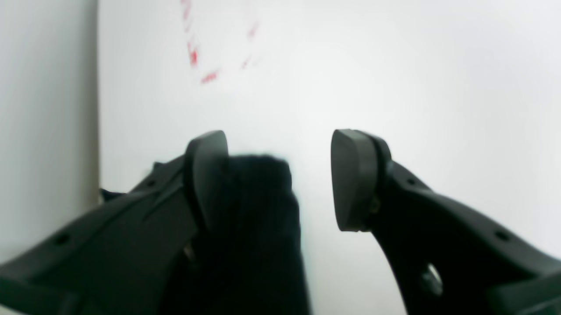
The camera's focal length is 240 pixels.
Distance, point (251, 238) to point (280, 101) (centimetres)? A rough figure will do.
13
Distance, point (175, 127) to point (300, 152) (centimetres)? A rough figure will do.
15
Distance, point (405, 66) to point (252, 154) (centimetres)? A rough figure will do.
15
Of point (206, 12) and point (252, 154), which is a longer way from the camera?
point (206, 12)
